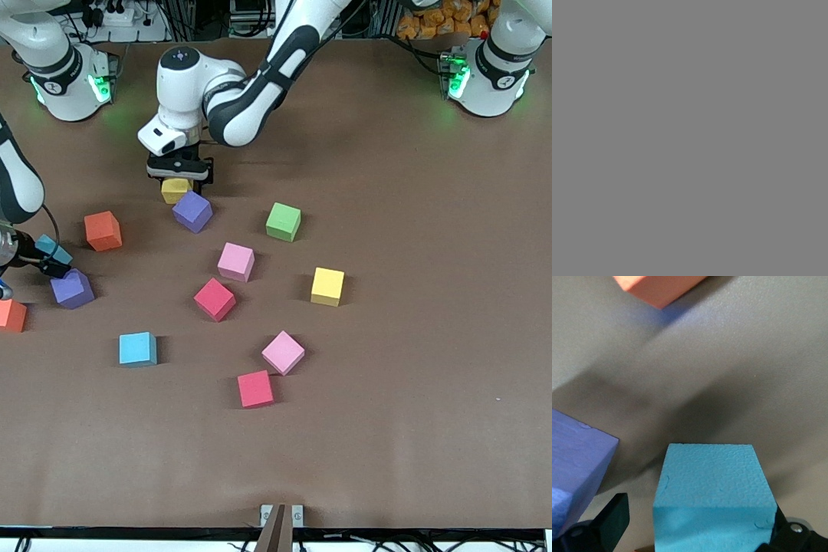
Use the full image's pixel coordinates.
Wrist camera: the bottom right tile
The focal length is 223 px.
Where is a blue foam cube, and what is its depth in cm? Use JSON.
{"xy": [711, 500], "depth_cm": 10.6}
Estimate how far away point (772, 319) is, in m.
0.125
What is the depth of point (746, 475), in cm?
12.4
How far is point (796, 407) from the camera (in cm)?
14.5
